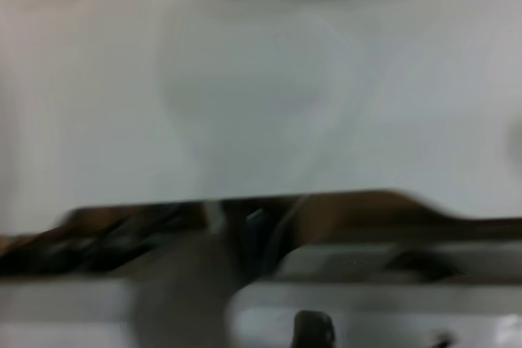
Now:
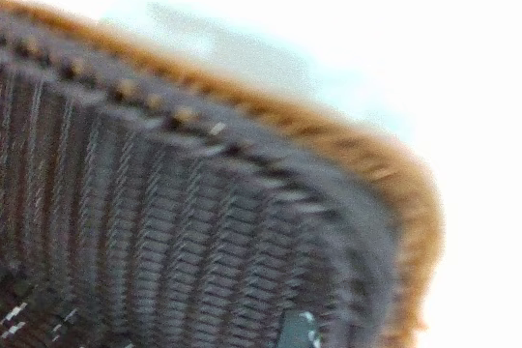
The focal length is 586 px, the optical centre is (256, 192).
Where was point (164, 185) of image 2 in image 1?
out of view
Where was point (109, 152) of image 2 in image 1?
out of view
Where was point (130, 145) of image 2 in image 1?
out of view
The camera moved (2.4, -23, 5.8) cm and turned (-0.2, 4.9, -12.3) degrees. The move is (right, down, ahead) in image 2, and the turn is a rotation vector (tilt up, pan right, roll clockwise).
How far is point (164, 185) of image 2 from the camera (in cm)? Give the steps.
Match in image 1: out of view, so can't triangulate
Depth ~ 32.4 cm
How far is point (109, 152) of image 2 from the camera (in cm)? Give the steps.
Match in image 1: out of view, so can't triangulate
Depth ~ 33.6 cm
